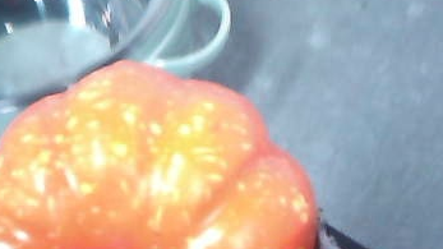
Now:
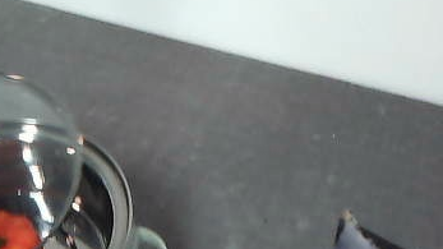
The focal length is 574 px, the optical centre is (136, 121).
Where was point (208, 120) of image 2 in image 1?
out of view
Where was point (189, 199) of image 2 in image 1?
out of view
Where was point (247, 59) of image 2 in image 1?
out of view
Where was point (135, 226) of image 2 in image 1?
out of view
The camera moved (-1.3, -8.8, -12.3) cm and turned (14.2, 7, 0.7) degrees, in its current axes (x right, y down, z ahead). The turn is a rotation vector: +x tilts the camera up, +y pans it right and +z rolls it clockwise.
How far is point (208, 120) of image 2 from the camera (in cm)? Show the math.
Same point in image 1: out of view, so can't triangulate
Estimated depth ≈ 77.3 cm
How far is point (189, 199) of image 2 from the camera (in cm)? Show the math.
Same point in image 1: out of view, so can't triangulate
Estimated depth ≈ 67.8 cm
